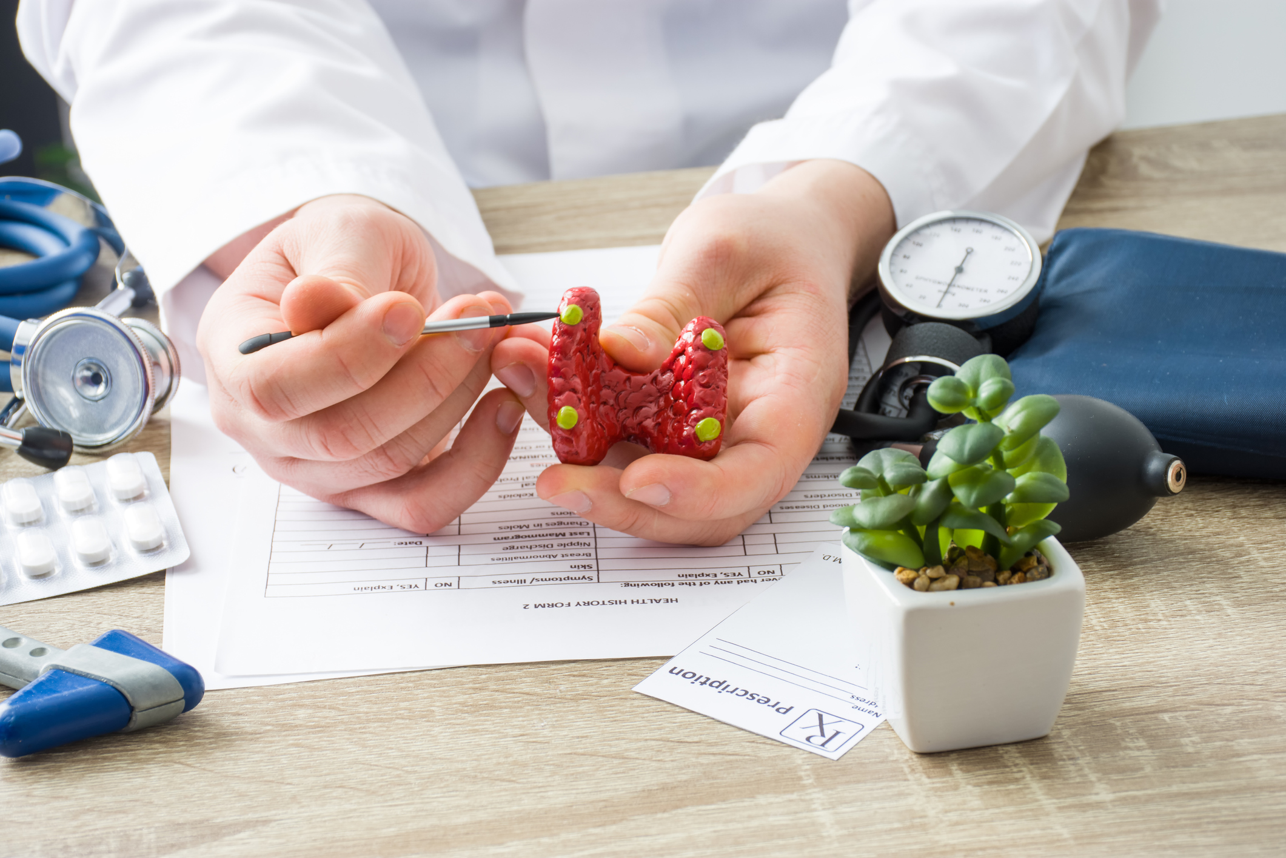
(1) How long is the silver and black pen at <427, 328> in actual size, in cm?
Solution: About 11.6 cm, I think.
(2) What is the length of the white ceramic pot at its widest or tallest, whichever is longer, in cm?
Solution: It comes to about 6.5 cm.
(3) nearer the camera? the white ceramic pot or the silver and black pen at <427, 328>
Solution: The white ceramic pot.
